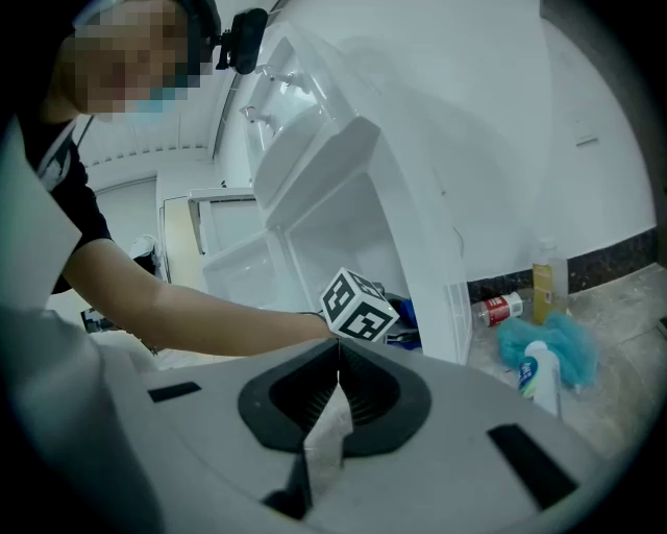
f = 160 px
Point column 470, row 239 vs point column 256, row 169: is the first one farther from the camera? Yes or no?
Yes.
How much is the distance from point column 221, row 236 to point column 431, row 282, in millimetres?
About 822 mm.
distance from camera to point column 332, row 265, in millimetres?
About 387 mm.
